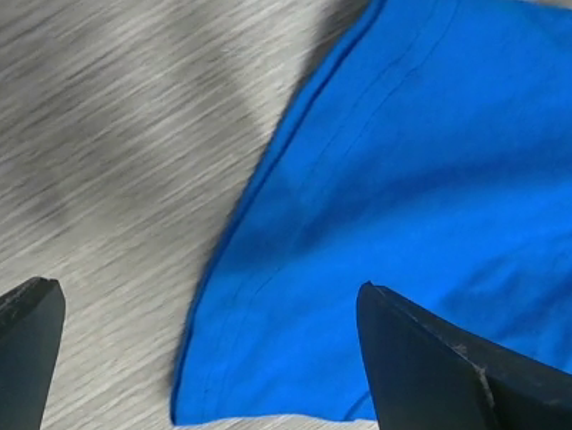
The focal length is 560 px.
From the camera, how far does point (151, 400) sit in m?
0.200

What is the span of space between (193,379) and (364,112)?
0.109 metres

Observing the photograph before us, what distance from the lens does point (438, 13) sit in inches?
6.50

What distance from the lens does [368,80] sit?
0.171m

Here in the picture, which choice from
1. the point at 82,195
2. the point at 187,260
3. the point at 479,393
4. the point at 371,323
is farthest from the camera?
the point at 187,260

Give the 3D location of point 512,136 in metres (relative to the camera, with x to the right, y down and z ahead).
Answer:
(0.070, -0.025, 0.184)

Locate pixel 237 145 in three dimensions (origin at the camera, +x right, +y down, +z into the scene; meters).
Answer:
(-0.015, -0.021, 0.171)

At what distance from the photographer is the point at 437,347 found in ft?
0.324

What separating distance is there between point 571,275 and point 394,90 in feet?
0.322

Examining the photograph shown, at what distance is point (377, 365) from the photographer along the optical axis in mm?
133

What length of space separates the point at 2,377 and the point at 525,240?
171 mm

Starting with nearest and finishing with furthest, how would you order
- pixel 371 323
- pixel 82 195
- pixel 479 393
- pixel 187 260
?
pixel 479 393 < pixel 371 323 < pixel 82 195 < pixel 187 260

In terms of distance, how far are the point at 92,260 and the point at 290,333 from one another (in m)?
0.075

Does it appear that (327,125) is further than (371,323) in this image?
Yes

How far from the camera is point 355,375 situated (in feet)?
0.724

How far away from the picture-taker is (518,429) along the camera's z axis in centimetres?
7.4

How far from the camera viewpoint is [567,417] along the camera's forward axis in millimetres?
65

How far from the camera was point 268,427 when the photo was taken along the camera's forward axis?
0.734 ft

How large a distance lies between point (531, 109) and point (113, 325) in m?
0.150

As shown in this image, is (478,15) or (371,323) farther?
(478,15)

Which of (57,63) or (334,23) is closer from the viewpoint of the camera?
(57,63)

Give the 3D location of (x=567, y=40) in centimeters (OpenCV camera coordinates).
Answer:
(8.3, -5.2, 17.7)

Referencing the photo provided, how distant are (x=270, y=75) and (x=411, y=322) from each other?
0.087 meters
